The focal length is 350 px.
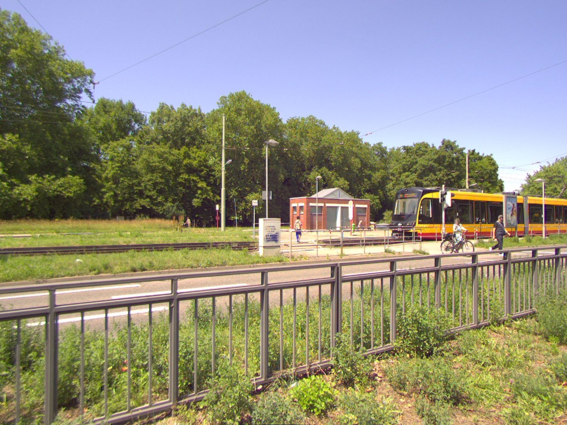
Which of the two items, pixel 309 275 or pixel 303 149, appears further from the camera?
pixel 303 149

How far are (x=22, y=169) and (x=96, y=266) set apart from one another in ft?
120

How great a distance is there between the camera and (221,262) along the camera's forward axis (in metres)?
11.2

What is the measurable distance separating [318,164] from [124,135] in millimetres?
38056

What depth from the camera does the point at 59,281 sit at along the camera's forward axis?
8795mm

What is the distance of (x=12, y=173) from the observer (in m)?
35.0

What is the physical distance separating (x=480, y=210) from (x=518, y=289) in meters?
22.5

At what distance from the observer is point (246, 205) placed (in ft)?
188

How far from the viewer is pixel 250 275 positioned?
9.50m

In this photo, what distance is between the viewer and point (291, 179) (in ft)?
233

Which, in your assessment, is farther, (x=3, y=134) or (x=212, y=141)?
(x=212, y=141)

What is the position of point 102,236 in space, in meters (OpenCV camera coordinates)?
(-9.56, 1.25, 18.34)

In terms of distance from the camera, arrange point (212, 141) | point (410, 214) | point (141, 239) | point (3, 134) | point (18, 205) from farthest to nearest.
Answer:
1. point (212, 141)
2. point (3, 134)
3. point (18, 205)
4. point (410, 214)
5. point (141, 239)

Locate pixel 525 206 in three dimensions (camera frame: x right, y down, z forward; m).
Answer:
(19.44, -0.47, 28.34)

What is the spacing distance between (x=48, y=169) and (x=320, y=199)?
31.2m

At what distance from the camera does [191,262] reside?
10722 mm

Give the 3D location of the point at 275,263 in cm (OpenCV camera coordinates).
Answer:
(-29, 171, 1214)

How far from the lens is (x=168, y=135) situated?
193 ft

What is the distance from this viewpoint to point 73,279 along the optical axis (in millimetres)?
8865

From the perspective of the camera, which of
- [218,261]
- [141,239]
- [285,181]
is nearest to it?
[218,261]

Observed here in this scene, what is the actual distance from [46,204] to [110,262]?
113ft

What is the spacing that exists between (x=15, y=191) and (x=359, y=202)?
34.3 meters

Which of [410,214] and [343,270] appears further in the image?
[410,214]
